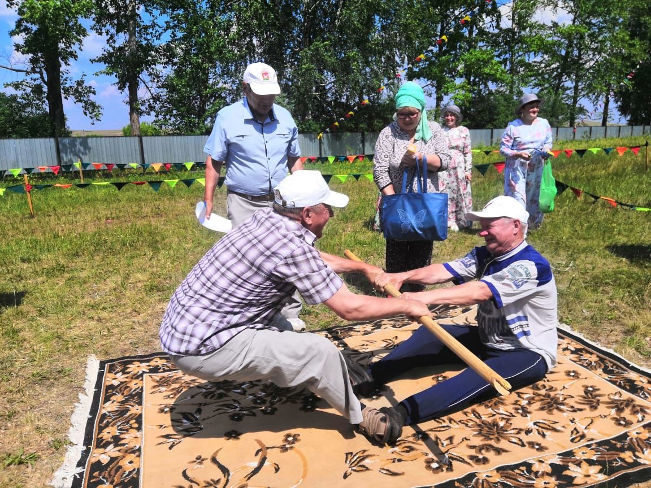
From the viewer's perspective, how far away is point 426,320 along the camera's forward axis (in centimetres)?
255

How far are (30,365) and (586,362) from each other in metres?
3.89

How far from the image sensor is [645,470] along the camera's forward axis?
2381mm

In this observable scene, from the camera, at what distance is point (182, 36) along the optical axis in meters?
23.7

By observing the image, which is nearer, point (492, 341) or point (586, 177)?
point (492, 341)

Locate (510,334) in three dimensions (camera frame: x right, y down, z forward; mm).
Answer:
(1082, 527, 3008)

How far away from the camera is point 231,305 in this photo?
8.04 ft

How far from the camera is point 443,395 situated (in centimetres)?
280

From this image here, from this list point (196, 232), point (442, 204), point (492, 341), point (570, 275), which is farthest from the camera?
point (196, 232)

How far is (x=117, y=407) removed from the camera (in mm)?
3094

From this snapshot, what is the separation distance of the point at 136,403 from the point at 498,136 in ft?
109

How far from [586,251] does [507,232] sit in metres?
3.89

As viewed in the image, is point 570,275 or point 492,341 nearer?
point 492,341

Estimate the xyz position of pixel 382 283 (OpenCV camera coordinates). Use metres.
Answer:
(0.34, 0.24, 3.09)

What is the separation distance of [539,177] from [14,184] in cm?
1475

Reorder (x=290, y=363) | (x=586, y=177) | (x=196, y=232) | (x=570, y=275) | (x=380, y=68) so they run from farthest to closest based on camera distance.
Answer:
(x=380, y=68) > (x=586, y=177) > (x=196, y=232) > (x=570, y=275) > (x=290, y=363)

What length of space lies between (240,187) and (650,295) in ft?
12.1

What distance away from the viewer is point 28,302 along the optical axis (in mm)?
4996

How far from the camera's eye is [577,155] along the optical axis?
1617cm

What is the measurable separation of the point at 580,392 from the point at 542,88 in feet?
133

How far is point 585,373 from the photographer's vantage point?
327cm

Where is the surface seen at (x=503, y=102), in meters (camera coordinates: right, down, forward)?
(11.91, -9.48, 34.47)

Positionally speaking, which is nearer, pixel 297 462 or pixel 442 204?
pixel 297 462
